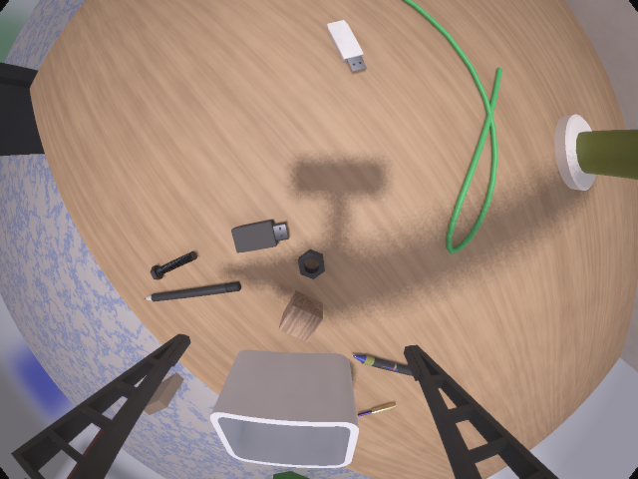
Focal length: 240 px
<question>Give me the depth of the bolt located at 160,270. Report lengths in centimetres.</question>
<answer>19.0 cm.</answer>
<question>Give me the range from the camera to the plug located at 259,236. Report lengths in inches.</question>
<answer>7.1 in.</answer>
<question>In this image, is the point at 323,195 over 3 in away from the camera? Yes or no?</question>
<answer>Yes.</answer>
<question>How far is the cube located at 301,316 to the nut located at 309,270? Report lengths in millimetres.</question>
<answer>37 mm.</answer>
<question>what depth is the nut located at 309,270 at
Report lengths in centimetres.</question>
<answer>19.3 cm.</answer>
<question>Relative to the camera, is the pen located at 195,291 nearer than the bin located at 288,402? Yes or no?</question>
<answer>No.</answer>
